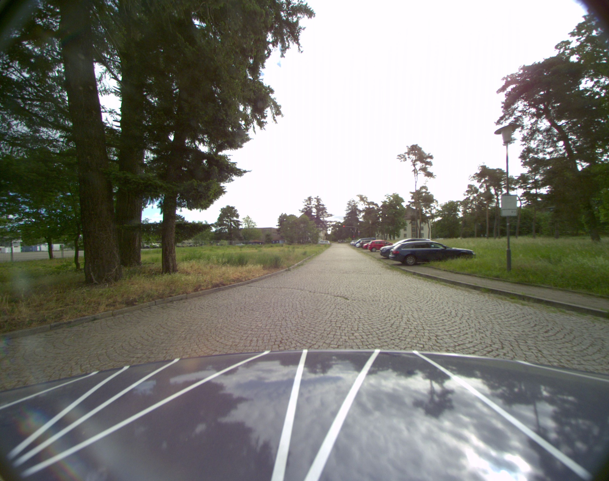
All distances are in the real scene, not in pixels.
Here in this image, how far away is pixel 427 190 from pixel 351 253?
183 feet

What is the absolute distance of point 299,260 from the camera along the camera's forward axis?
1689 cm

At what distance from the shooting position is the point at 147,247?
11212 millimetres

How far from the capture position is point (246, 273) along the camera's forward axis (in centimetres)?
1013

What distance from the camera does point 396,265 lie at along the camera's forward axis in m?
13.6

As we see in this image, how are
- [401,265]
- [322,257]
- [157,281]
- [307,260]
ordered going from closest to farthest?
[157,281]
[401,265]
[307,260]
[322,257]

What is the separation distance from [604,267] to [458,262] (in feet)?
14.4

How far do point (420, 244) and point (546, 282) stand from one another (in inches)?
248

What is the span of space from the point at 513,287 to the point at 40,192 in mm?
13112

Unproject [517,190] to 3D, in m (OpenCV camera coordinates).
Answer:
(63.36, -15.65, 64.16)

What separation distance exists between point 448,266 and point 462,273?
1382 mm

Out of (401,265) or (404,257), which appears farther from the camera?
(401,265)

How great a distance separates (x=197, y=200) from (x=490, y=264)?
11562mm

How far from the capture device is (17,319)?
4410 mm

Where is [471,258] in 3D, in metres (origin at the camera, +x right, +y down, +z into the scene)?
(8.67, 0.82, 11.19)

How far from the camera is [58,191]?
505cm

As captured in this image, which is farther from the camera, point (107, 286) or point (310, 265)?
point (310, 265)

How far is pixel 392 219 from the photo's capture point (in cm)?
6714

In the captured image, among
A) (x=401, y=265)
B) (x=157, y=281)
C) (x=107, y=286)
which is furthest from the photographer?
(x=401, y=265)

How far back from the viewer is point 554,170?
20.7 metres

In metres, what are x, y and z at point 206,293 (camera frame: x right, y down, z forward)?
(-3.31, 1.69, 7.13)

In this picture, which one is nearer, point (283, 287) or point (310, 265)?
point (283, 287)

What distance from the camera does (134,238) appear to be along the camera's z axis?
9094 millimetres
